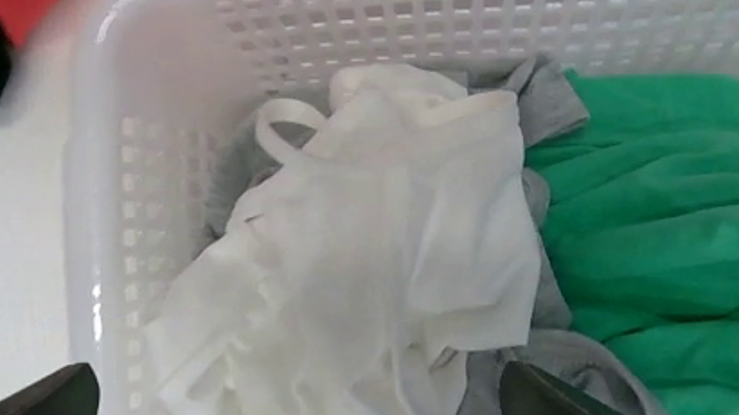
How far does the TCP still need to travel forward to reach the level of the green garment seen at 714,256? Answer in millimetres. Answer: 62 millimeters
How far left/right must the TCP travel to sit in line with the green garment seen at 714,256? Answer in millimetres. Answer: right by 125 millimeters
which way to nudge the arm for the basket seen at 94,218, left or right Answer: left
Tell me how much farther the gripper must advance to line up with the basket seen at 94,218. Answer in millimetres. Answer: 102 millimeters
